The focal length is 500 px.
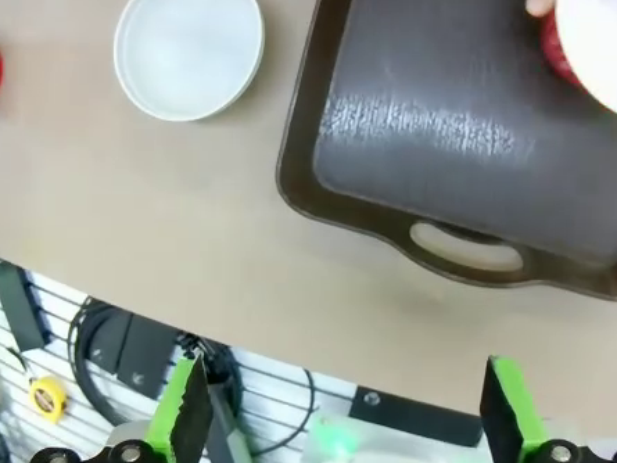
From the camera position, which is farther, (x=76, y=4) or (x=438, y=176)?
(x=76, y=4)

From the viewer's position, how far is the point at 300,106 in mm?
337

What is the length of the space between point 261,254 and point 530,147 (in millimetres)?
216

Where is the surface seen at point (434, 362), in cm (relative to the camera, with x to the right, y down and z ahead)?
(9.7, 10.2, 37.3)

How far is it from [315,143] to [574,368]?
0.271m

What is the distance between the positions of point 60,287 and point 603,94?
633mm

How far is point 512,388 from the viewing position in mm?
112

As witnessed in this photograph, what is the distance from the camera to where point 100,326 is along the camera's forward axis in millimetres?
588

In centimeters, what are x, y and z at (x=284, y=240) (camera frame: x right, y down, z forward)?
(-1.8, 0.7, 38.0)

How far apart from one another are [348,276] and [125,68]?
22.7cm

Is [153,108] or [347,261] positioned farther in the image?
[347,261]

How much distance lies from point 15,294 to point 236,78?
0.472 metres

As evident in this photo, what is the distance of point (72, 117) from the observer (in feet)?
1.314

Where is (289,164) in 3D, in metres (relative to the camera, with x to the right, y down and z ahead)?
(-0.014, -0.047, 0.347)

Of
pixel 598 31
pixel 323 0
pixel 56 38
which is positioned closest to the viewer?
pixel 598 31

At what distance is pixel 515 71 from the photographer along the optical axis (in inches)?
12.66

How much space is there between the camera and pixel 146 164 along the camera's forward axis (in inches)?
15.47

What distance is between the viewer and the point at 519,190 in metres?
0.337

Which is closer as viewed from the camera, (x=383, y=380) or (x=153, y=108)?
(x=153, y=108)

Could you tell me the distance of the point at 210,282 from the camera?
398 millimetres

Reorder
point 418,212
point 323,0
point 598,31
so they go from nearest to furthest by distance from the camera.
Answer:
point 598,31 < point 323,0 < point 418,212

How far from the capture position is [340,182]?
0.362 meters

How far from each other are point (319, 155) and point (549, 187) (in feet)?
0.556
